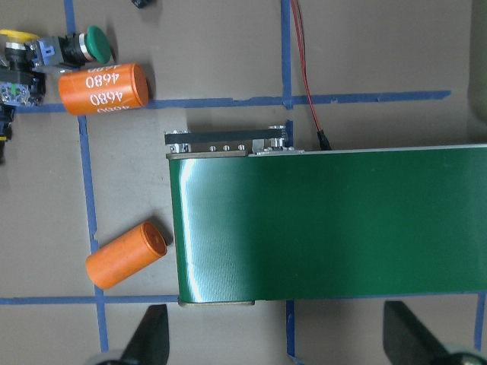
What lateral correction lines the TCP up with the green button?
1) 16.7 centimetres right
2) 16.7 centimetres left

2) 16.7 centimetres left

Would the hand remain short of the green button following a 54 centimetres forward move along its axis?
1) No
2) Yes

1) No

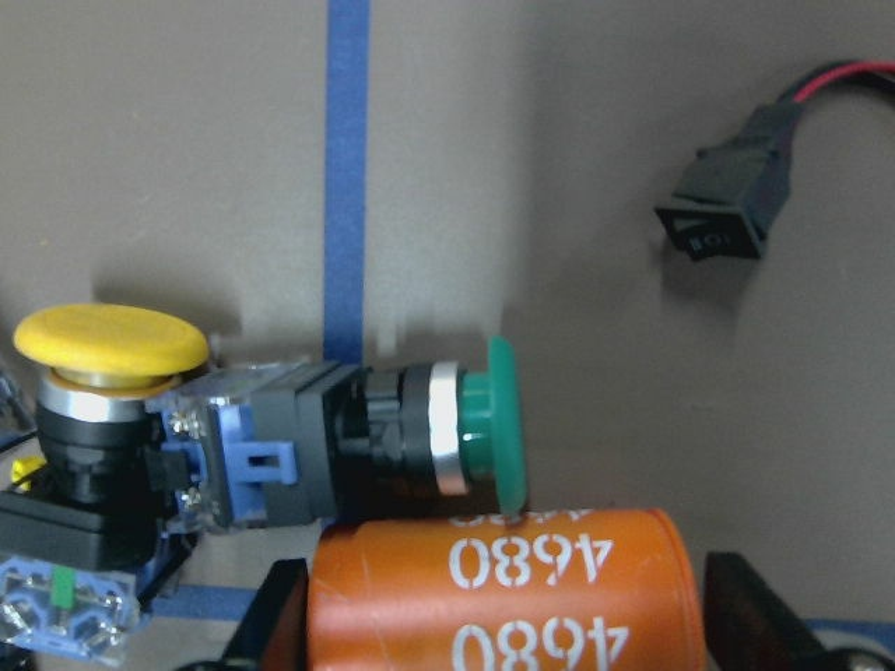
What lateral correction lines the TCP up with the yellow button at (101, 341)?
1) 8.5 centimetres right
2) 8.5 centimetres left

2) 8.5 centimetres left

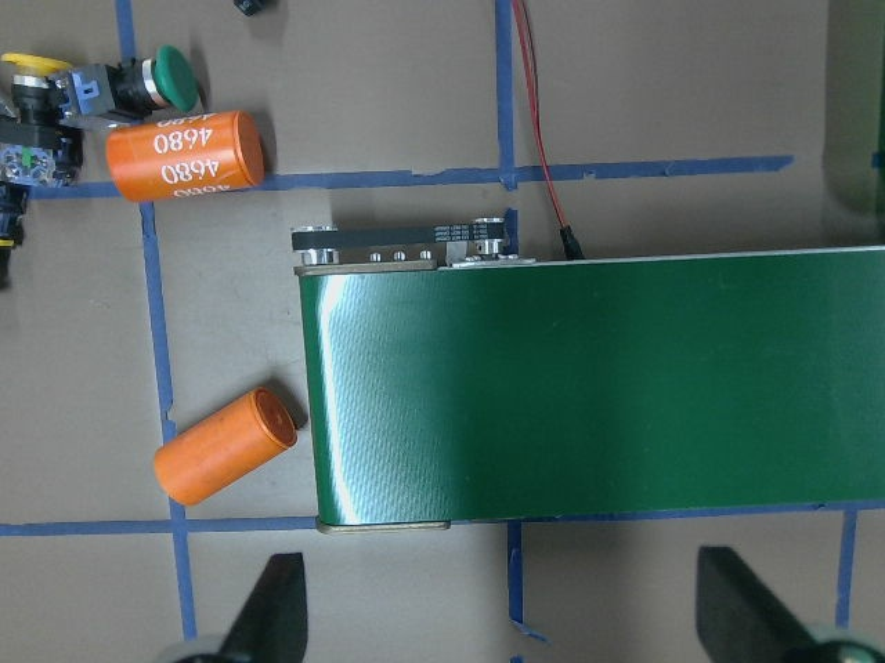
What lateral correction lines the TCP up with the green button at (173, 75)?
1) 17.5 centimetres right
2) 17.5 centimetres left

2) 17.5 centimetres left

